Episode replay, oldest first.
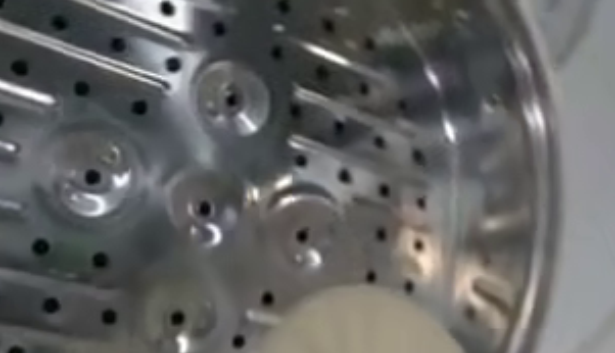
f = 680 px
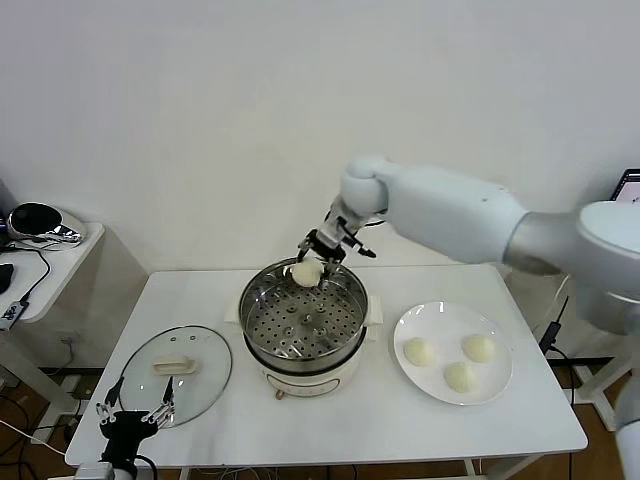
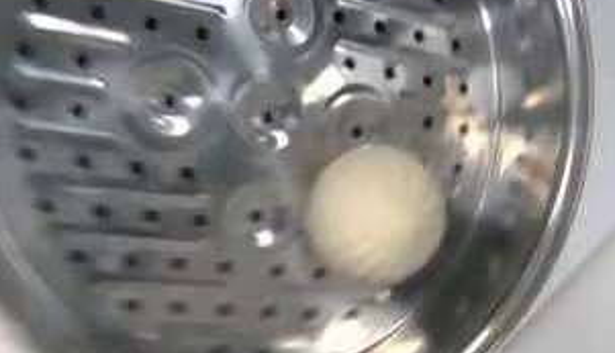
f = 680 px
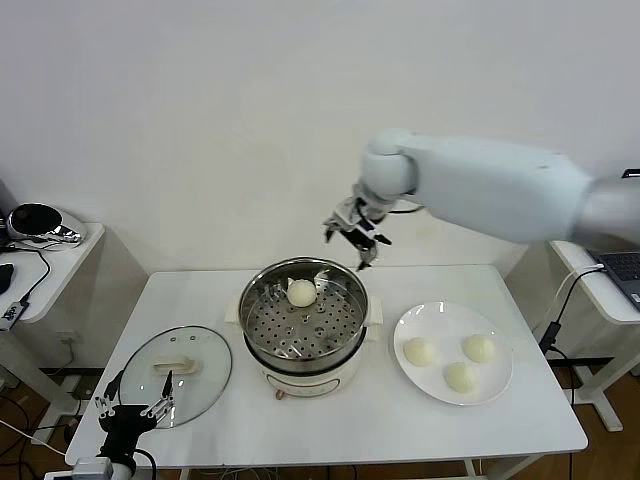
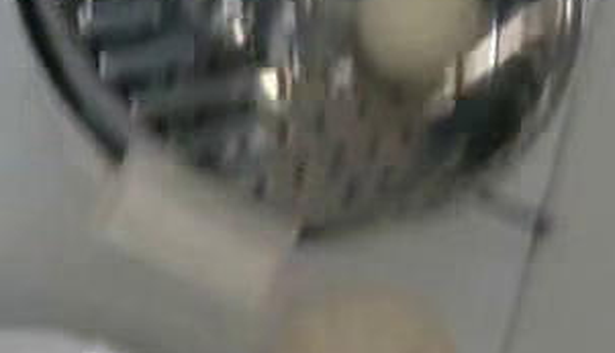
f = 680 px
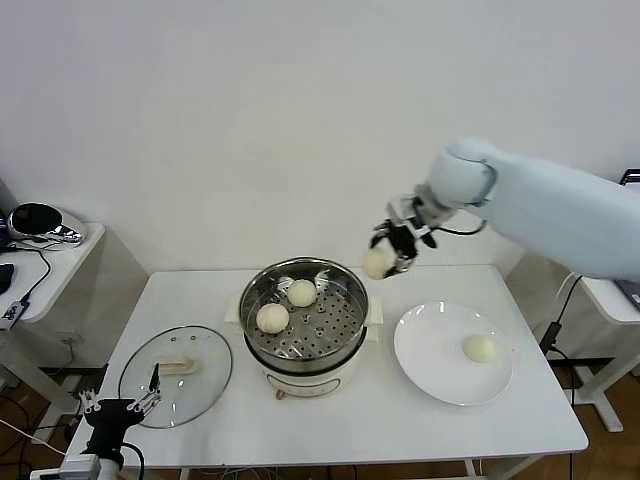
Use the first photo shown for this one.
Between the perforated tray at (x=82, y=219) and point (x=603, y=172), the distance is 48.5 cm.
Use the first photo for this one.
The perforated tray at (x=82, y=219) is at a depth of 28.6 cm.
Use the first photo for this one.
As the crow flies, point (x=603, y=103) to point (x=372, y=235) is 36.6 cm.
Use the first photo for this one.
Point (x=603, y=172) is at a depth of 60.6 cm.
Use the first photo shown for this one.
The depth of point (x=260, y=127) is 32.4 cm.
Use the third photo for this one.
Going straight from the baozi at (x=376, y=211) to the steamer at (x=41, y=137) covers 15.9 cm.
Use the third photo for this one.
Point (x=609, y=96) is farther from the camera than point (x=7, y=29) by 29.5 cm.
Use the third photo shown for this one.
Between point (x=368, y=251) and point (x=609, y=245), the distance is 38.2 cm.
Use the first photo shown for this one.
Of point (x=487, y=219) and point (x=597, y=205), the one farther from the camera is point (x=597, y=205).
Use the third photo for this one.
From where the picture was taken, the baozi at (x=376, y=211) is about 32.4 cm away.
